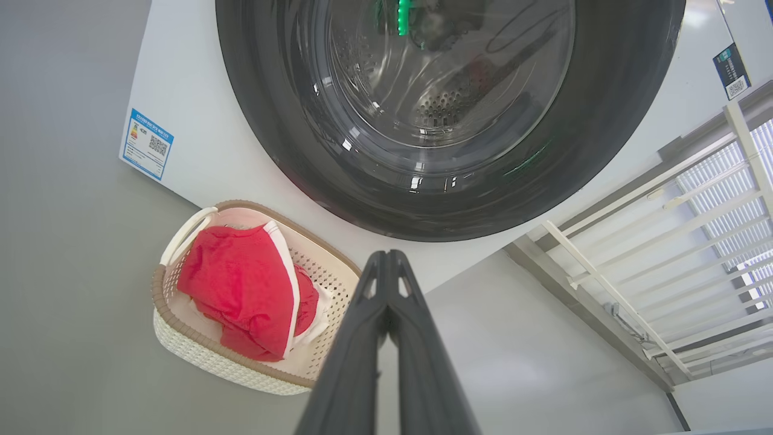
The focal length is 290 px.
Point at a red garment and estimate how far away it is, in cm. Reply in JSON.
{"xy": [234, 278], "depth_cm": 39.6}
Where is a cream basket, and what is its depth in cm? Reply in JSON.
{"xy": [194, 346], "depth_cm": 31.8}
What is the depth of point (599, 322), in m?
1.643
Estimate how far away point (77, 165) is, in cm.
45.4
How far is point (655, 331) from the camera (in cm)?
169.0
